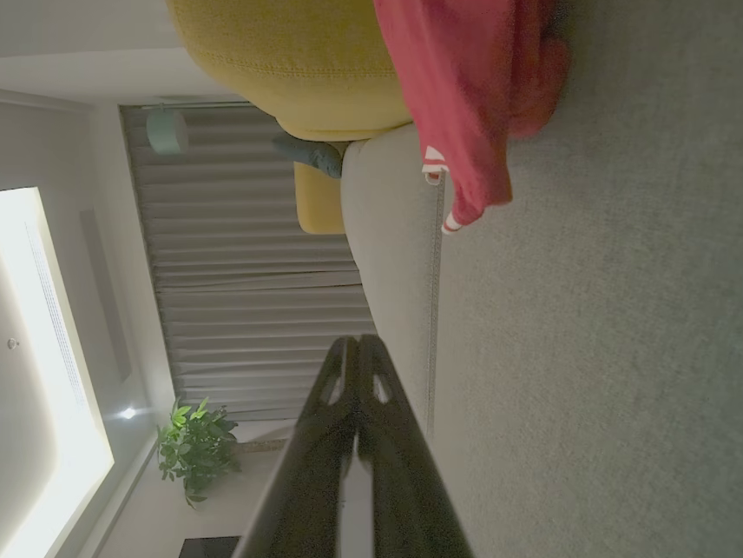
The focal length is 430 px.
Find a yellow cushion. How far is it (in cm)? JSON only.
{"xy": [316, 188], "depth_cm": 281.1}
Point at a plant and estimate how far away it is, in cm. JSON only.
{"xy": [197, 457], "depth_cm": 348.6}
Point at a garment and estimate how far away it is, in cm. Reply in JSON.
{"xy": [463, 16], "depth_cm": 16.0}
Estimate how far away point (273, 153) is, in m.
3.65
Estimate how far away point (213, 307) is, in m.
4.10
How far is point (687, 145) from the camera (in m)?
0.13
